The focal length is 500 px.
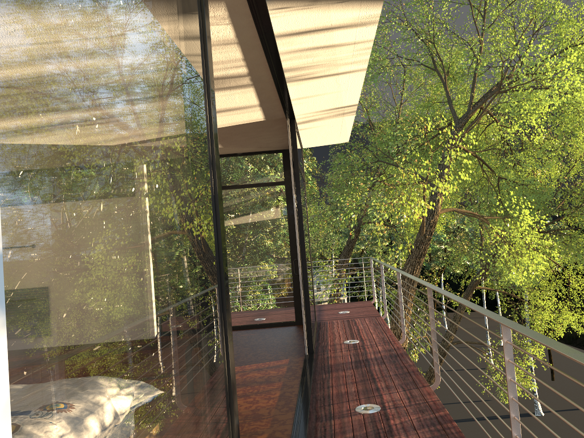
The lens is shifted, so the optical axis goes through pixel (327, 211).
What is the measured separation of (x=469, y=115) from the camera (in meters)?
12.3

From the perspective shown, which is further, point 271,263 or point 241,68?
point 271,263

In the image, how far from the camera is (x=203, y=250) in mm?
921

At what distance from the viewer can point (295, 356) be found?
519 cm

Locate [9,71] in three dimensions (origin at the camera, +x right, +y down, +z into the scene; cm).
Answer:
(-24, -10, 38)

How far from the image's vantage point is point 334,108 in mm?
5499

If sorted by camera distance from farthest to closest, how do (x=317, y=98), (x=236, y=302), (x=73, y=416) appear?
(x=236, y=302), (x=317, y=98), (x=73, y=416)

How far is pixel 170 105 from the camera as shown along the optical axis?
79 centimetres

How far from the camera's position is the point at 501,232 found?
10370 millimetres

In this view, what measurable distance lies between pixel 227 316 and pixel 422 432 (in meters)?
2.35

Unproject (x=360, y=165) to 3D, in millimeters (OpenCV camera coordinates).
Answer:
(782, -1083, 11776)

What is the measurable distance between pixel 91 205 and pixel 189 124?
1.41 ft

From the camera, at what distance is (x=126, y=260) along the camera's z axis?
563 millimetres

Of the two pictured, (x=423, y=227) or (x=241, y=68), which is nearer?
(x=241, y=68)

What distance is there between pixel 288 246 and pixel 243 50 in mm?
4123

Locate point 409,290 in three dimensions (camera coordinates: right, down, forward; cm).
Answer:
(162, 154, 988)

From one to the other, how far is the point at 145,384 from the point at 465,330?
2.61 meters

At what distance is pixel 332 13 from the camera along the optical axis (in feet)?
10.1

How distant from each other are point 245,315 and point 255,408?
345 cm

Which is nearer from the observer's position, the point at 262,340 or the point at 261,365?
the point at 261,365

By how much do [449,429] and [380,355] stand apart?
77.3 inches

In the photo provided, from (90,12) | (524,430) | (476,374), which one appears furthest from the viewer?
(476,374)

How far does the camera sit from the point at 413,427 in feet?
10.1
